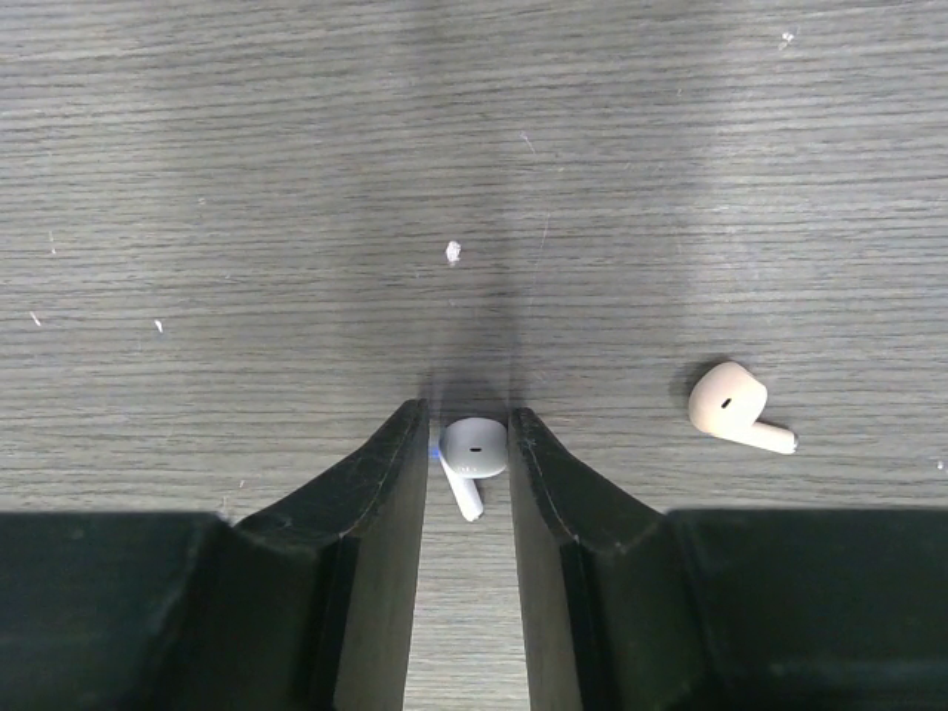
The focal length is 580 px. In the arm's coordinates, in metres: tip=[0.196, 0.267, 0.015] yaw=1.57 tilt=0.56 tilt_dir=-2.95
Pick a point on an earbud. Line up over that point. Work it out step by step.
Earbud: pixel (729, 399)
Spot straight below the gripper: (465, 424)
Offset right in the picture ≈ 0.061 m
Offset up in the picture ≈ 0.013 m
Picture right, in the arm's axes = (cos(yaw), sin(yaw)) = (cos(1.57), sin(1.57)) = (0.001, 1.000)
Picture up, in the arm's axes = (-sin(yaw), cos(yaw)) = (-1.000, 0.001)
Move = offset right * picture right + offset up * picture up = 0.061 * (0.001, 1.000) + 0.013 * (-1.000, 0.001) = (-0.013, 0.061) m
Goal = tip + move = (0.196, 0.267) + (-0.013, 0.061) = (0.183, 0.328) m
Distance to move = sqrt((-0.013)^2 + 0.061^2) = 0.062 m
Lined up before the move (within 0.02 m)? 0.062 >= 0.02, so no
